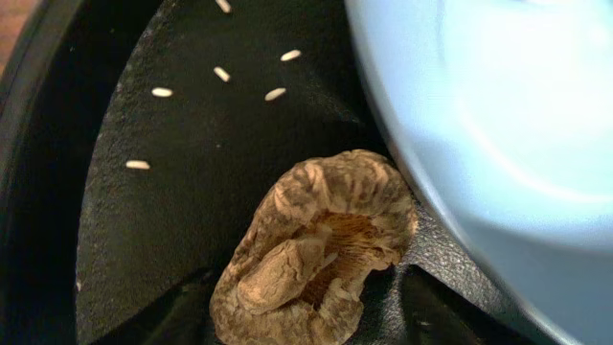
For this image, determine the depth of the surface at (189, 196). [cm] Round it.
It's about 10cm away.
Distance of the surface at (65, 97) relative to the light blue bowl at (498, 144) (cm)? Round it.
My estimate is 14cm.
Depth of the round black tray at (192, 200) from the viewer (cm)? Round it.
It's roughly 10cm from the lens.
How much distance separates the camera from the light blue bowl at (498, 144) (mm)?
Maybe 111mm.
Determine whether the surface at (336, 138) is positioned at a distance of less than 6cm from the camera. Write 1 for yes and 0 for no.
0
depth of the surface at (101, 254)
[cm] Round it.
Maybe 10cm.
